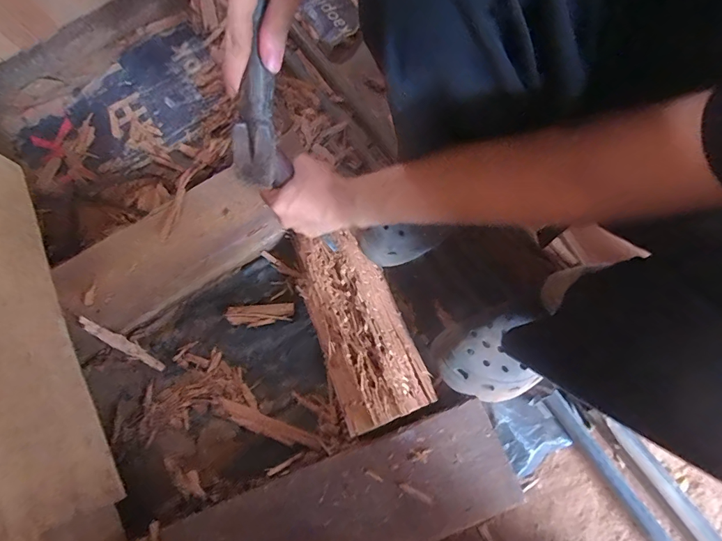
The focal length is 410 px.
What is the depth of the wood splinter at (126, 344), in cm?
54.3
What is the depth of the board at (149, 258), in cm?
58.7
